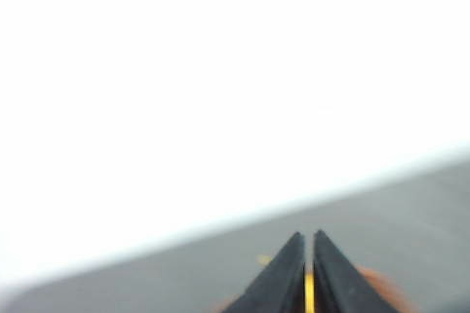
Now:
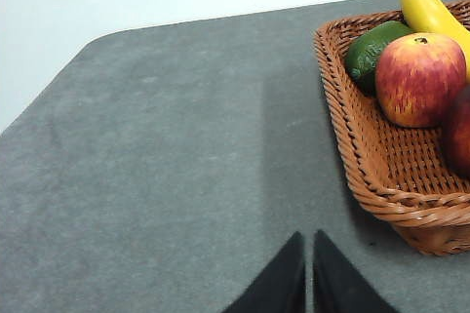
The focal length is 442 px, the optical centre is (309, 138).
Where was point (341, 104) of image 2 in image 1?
out of view
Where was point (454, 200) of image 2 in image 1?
out of view
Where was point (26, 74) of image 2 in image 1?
out of view
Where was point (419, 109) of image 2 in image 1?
out of view
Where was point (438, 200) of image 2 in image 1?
out of view
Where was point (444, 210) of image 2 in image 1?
out of view
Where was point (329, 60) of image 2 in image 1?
out of view
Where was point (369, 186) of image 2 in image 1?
out of view
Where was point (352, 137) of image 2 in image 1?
out of view
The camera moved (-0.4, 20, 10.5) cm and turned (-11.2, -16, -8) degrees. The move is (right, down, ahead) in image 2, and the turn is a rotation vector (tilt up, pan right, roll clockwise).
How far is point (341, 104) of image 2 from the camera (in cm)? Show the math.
Same point in image 1: out of view, so can't triangulate
Depth by eye ≈ 30.0 cm
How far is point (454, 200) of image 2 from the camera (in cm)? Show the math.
Same point in image 1: out of view, so can't triangulate
Depth by eye ≈ 20.9 cm
